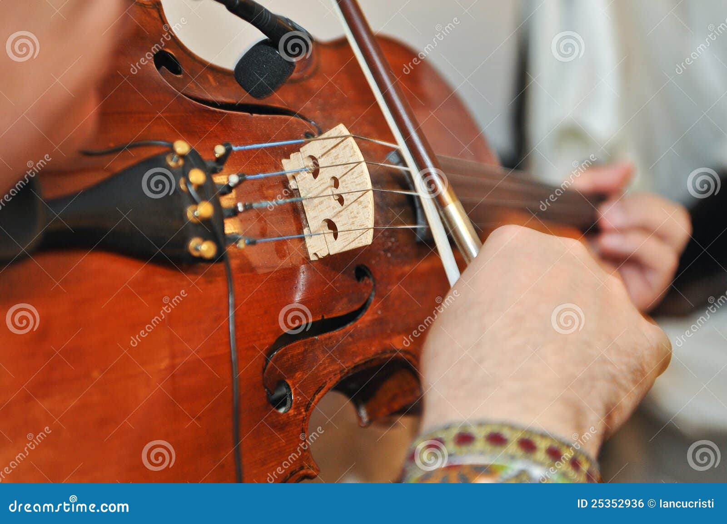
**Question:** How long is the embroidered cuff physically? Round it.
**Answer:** about 0.06m

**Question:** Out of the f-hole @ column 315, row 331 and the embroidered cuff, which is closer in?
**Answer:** the embroidered cuff

